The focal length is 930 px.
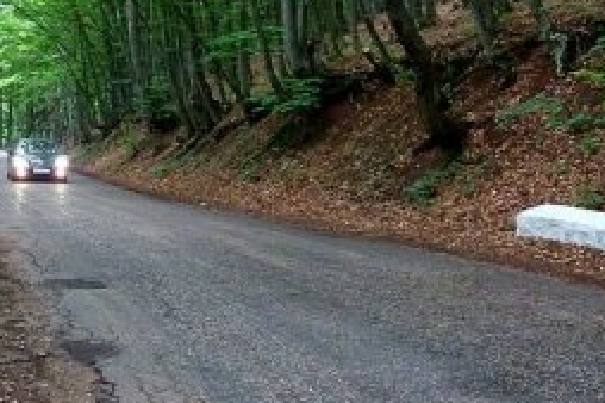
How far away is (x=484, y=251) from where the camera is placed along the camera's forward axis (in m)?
10.5

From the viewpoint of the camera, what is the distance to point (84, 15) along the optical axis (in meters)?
40.1

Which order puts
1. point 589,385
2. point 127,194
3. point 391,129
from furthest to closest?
point 127,194
point 391,129
point 589,385

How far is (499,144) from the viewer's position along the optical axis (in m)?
13.8

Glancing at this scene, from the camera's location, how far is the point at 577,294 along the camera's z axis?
7967mm

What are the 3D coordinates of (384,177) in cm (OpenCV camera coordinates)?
(129, -40, 1526)

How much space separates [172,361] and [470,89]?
34.7 ft

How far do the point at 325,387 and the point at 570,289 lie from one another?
3342mm

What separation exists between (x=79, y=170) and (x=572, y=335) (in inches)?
1411

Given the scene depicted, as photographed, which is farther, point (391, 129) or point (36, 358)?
point (391, 129)

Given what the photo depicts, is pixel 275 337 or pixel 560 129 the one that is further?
pixel 560 129

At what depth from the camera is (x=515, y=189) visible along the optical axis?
40.9ft

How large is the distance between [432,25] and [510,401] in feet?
52.3

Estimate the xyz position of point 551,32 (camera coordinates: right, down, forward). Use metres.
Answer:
(3.69, -2.55, 14.28)

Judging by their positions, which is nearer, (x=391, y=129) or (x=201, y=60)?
(x=391, y=129)

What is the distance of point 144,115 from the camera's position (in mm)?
34497

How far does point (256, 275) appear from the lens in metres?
9.20

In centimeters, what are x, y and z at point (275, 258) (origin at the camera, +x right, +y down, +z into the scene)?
(-31, 61, 1027)

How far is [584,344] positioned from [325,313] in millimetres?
1935

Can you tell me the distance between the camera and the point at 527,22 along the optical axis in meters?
16.3

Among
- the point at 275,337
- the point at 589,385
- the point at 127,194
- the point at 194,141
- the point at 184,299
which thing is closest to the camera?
the point at 589,385

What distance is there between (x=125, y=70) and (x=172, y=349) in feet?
118

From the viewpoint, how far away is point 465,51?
55.2 feet
